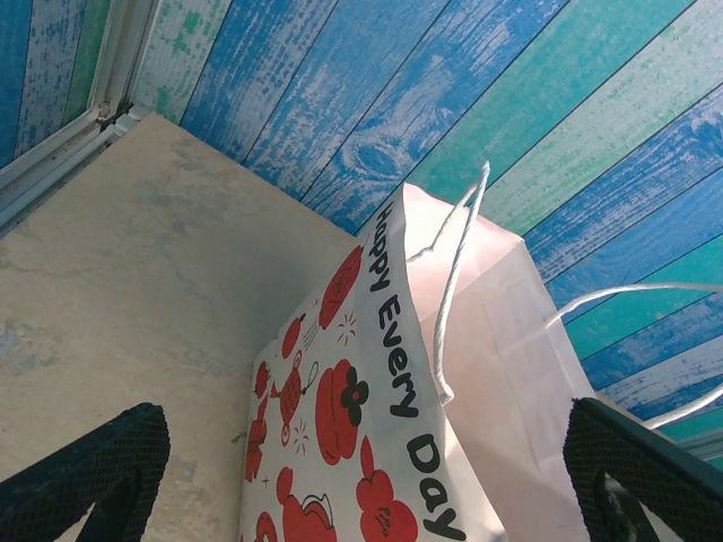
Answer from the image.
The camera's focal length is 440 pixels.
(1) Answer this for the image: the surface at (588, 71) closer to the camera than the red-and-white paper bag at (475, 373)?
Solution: No
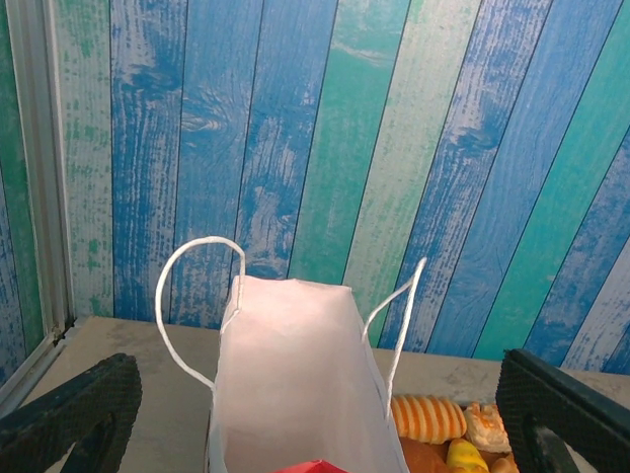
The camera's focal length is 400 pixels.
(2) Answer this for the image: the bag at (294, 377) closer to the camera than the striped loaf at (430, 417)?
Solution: Yes
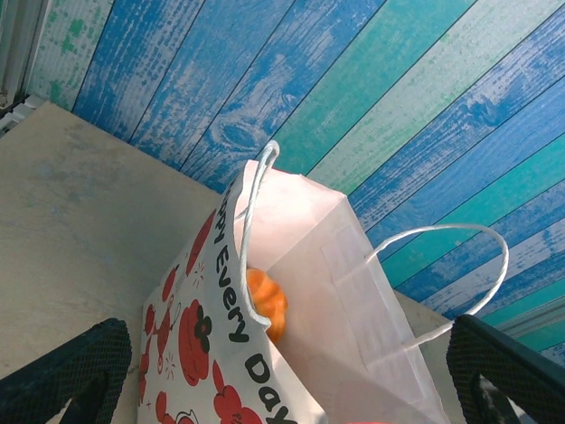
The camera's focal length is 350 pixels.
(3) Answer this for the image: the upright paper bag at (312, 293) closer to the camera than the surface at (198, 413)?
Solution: No
